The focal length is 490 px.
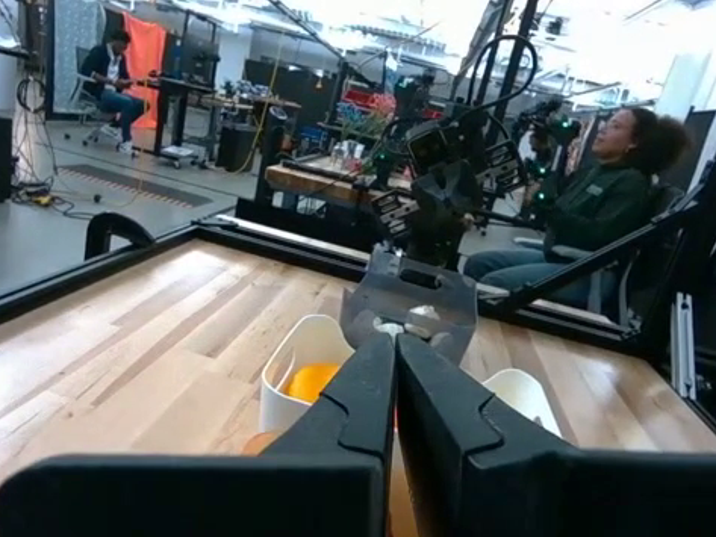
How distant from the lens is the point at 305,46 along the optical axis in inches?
190.11

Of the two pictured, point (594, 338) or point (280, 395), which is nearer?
point (280, 395)

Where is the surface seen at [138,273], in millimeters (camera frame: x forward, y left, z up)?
(611, 276, -6)

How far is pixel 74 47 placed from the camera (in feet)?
15.711

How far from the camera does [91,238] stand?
0.669 m

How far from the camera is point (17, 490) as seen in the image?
0.035m

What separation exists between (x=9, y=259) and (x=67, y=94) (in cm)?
297.6

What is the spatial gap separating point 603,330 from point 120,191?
426.6 cm

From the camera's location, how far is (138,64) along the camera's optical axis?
4.903 metres

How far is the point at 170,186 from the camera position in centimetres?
469.2

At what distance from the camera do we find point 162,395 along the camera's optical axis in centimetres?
39.3

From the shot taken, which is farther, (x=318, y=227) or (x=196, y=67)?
(x=196, y=67)

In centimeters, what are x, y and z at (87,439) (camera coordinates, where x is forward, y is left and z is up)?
(32.9, 18.5, -11.7)

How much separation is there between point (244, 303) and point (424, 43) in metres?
4.680

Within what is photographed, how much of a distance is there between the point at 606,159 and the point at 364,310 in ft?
6.365

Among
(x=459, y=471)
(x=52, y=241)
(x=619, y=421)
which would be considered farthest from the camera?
(x=52, y=241)

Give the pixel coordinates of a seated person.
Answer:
[606,177]

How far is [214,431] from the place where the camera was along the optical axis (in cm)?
36.6
